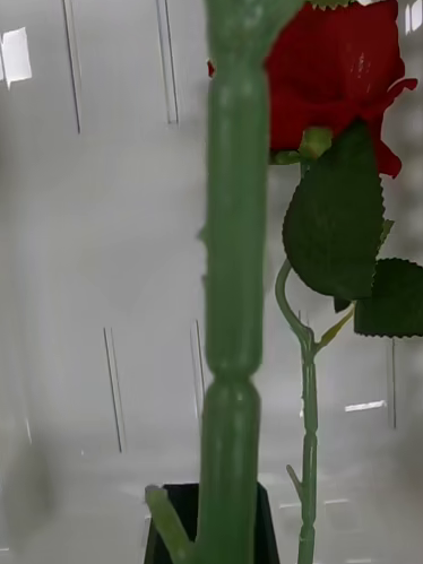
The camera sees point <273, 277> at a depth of 0.242 metres.
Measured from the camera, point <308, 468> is 0.259 metres away.
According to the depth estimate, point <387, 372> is 0.252 metres from the camera.
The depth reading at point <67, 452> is 0.259 metres.
